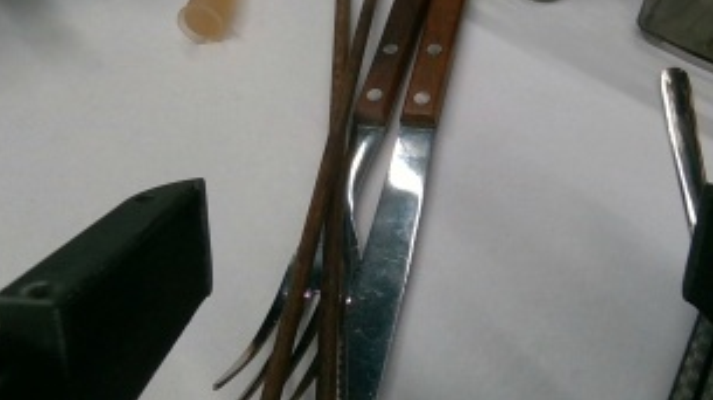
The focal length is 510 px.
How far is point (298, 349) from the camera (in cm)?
13.9
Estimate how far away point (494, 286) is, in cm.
14.7
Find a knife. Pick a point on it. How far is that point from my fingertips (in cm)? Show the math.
Where the fingertips would meet: pixel (434, 188), depth ≈ 11.2 cm
Knife: pixel (372, 305), depth ≈ 14.6 cm
Forward = object depth - fingertip depth = 14.6 - 11.2 = 3.4 cm
Right of the fingertips ≈ -1.5 cm
Down from the fingertips ≈ 3.5 cm
Total distance = √(forward² + right² + down²) = √(3.4² + (-1.5)² + 3.5²) = 5.1 cm
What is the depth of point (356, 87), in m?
0.20
